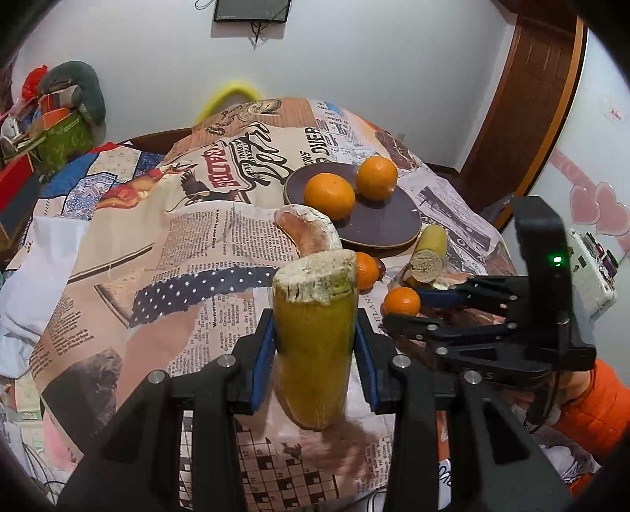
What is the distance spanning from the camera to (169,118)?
111.4 centimetres

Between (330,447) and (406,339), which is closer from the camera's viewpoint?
(330,447)

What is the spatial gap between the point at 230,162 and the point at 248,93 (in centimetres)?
117.6

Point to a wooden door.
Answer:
(524, 106)

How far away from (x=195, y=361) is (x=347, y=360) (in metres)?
0.116

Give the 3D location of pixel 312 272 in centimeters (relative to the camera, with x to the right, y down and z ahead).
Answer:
(-0.2, 0.8, 10.6)

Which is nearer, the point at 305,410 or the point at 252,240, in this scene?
the point at 305,410

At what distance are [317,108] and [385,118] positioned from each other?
122.8 cm

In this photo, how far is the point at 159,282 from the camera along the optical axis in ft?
0.628

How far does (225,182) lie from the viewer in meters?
0.315

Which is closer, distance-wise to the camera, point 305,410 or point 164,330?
point 305,410

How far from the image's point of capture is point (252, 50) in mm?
983

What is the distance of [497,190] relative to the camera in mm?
1669

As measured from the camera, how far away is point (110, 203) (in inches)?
9.88

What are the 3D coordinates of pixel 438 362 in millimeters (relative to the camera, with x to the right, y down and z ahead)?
(75, 66, 124)

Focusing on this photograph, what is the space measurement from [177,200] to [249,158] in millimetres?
173

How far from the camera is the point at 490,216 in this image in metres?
1.518

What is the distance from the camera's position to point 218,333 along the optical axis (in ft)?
0.552
